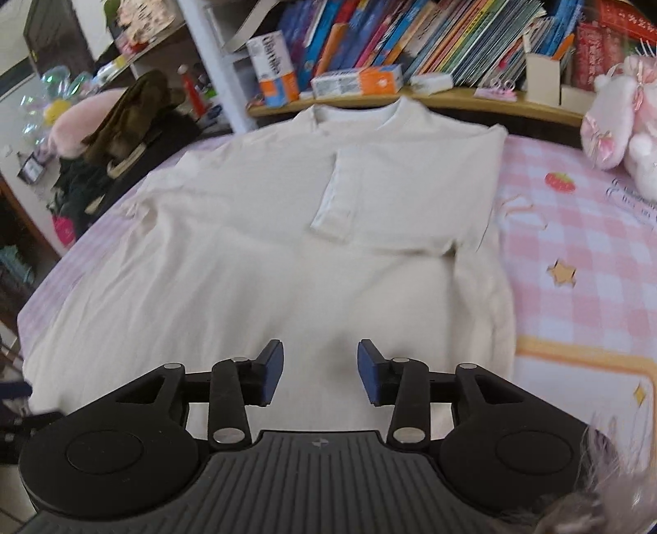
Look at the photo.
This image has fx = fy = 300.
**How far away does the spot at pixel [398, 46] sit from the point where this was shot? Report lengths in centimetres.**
38.9

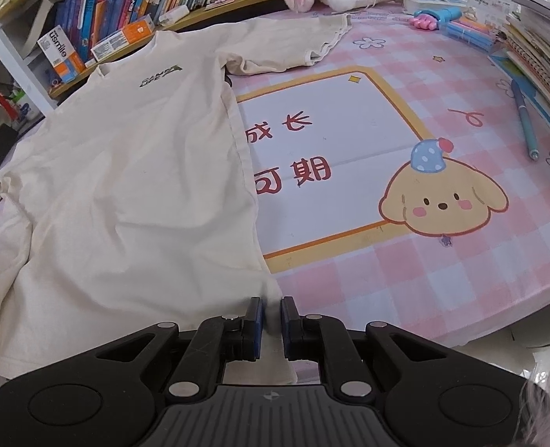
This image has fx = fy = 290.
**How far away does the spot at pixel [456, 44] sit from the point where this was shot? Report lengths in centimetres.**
29.7

